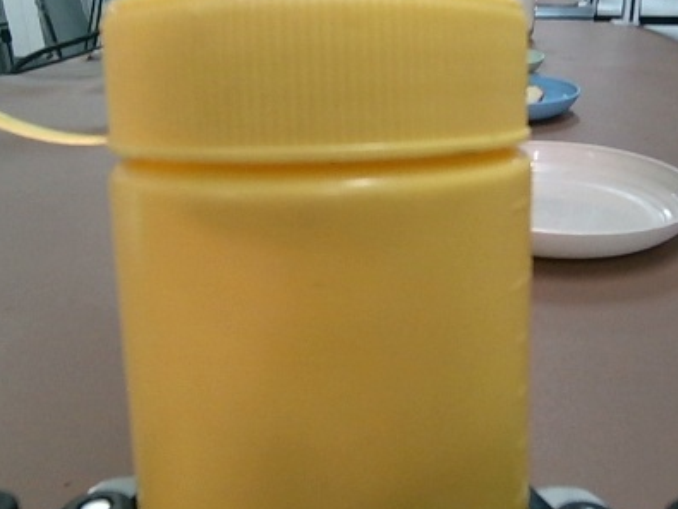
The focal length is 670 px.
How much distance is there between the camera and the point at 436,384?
0.081 metres

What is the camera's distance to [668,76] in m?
0.946

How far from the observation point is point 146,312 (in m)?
0.085

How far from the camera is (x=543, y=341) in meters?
0.308

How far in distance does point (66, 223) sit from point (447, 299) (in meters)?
0.444

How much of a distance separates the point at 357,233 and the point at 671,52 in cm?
132.5

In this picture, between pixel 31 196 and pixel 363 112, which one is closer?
pixel 363 112

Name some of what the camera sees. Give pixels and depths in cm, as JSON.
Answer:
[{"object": "yellow bottle", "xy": [320, 302], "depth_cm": 7.6}]

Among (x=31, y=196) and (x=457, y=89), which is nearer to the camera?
(x=457, y=89)

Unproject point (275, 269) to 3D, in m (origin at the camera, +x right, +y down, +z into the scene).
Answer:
(-0.007, 0.002, 0.075)

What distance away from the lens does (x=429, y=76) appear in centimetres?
7.5

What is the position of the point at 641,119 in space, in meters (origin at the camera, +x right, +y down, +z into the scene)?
(0.336, -0.150, 0.701)

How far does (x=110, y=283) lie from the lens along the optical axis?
388 millimetres

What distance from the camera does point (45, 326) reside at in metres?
0.347

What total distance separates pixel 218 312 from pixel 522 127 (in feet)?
0.149

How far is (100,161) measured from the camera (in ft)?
1.997

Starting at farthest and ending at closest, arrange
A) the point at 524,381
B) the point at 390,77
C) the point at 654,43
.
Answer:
1. the point at 654,43
2. the point at 524,381
3. the point at 390,77

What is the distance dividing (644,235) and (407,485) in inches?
12.89
